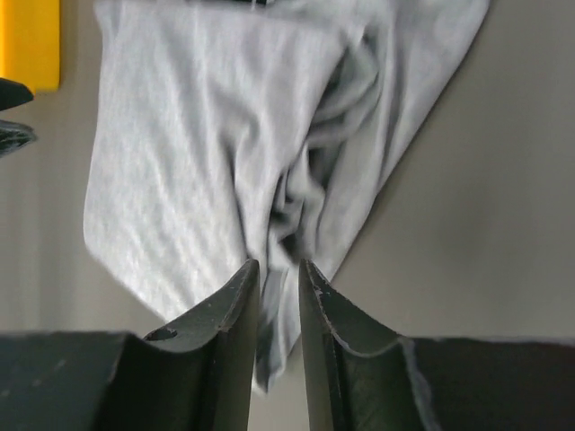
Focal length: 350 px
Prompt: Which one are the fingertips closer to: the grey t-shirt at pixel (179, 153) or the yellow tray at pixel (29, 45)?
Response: The grey t-shirt, it's closer.

